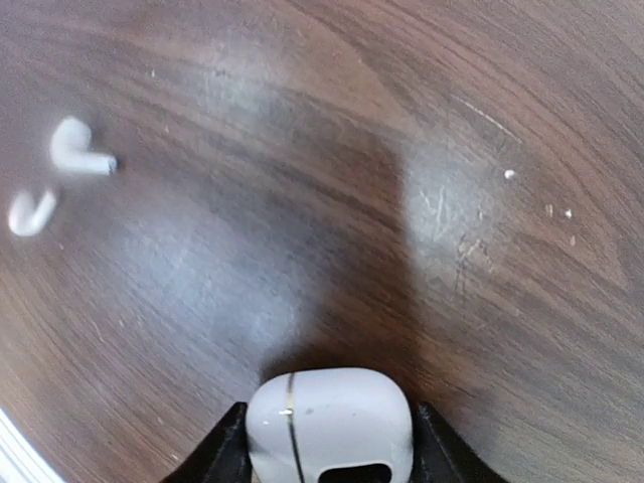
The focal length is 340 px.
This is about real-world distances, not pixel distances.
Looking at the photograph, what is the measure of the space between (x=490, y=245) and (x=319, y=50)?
0.073m

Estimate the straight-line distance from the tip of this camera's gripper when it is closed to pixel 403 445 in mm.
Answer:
23

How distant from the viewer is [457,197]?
0.086m

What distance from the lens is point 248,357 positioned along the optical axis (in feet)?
0.331

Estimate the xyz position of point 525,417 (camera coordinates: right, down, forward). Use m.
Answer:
(0.065, 0.058, 0.088)

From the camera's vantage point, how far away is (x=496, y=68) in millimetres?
81

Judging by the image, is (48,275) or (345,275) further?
(48,275)

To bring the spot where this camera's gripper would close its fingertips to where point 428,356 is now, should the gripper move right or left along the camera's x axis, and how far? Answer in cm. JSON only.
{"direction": "right", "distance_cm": 2.7}

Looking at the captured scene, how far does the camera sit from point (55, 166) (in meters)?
0.109

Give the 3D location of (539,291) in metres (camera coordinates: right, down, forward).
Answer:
(0.061, 0.015, 0.084)

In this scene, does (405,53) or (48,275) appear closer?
(405,53)

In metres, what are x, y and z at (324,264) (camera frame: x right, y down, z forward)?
(-0.001, 0.007, 0.094)

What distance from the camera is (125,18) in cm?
9.8

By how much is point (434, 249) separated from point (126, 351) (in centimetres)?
11.5

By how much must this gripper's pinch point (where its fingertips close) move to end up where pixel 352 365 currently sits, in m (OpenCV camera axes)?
(0.006, -0.017, 0.003)

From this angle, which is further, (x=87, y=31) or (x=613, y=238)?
(x=87, y=31)

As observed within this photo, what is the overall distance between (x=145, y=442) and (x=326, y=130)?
143mm

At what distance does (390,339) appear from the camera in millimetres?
93

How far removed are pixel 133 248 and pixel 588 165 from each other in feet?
0.484

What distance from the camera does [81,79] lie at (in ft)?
0.341

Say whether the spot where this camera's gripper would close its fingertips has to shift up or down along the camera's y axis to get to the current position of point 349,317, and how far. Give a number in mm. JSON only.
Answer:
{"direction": "up", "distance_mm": 33}

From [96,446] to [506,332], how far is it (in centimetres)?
18.9

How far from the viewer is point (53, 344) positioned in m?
0.119

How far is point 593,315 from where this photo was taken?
0.267 ft

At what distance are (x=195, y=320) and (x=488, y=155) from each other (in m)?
0.101
